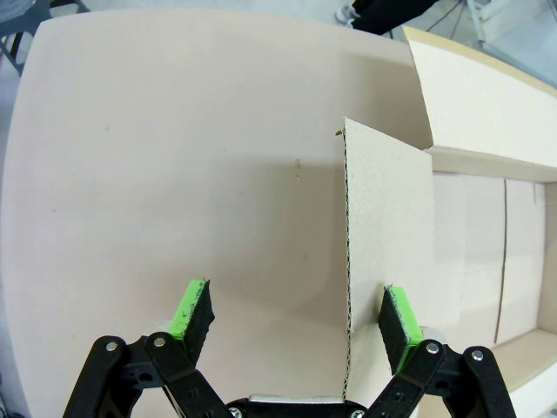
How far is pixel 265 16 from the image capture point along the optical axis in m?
0.306

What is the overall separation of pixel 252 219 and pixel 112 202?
137 mm

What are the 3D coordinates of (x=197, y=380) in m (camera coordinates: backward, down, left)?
(-0.079, 0.047, 0.023)

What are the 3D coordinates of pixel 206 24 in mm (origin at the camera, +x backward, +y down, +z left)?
(-293, -203, 78)

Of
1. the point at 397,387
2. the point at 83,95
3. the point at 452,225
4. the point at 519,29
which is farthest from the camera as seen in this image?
the point at 519,29

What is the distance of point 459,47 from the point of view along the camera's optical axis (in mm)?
244

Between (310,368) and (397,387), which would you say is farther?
(310,368)

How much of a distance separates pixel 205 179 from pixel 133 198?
0.236 feet

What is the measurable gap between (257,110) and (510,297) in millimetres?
429

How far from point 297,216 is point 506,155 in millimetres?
213

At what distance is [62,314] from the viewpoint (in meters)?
0.259

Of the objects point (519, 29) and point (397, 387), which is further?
point (519, 29)

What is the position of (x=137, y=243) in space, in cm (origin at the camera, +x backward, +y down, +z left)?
(-27.8, 2.8, 13.3)

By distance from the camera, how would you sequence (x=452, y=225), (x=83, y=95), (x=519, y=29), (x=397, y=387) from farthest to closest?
1. (x=519, y=29)
2. (x=452, y=225)
3. (x=83, y=95)
4. (x=397, y=387)

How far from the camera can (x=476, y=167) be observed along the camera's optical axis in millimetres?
294

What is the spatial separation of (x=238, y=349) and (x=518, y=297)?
40.7cm

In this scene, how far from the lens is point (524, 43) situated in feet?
4.020

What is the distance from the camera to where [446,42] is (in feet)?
0.797

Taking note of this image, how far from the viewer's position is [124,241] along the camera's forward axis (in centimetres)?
27.5

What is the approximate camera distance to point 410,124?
333 mm

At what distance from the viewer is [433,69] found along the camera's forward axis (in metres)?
0.230

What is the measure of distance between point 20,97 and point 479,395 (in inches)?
17.21

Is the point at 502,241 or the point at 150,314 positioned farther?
the point at 502,241
